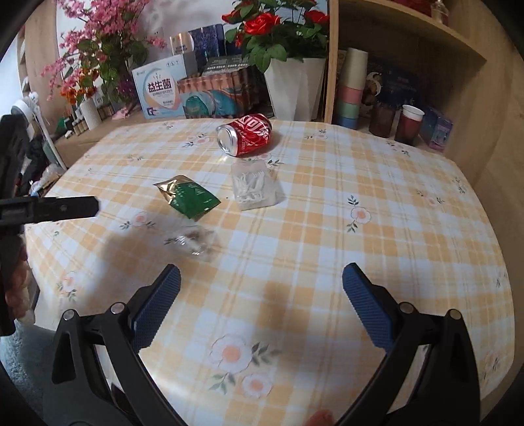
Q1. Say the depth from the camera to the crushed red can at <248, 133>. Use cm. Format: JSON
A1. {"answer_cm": 34.0}

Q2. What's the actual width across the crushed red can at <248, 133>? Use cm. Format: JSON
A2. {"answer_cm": 10.5}

